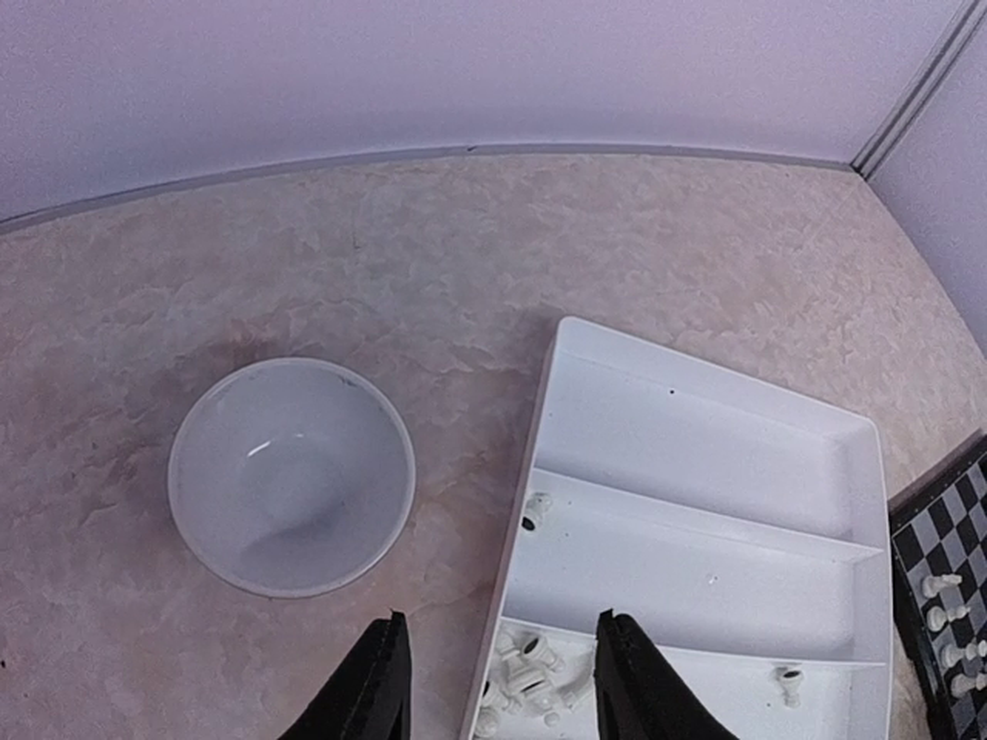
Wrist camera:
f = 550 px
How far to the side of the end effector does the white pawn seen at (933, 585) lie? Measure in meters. Right 0.334 meters.
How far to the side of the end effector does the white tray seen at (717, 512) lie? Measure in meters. Right 0.143 meters.
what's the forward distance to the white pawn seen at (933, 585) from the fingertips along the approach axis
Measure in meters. 0.132 meters.
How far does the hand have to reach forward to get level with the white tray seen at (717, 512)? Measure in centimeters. 18.7 centimeters.
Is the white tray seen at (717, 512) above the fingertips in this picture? Yes.
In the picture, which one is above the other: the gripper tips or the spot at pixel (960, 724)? The gripper tips.
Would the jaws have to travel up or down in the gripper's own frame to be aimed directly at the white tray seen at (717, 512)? Down.
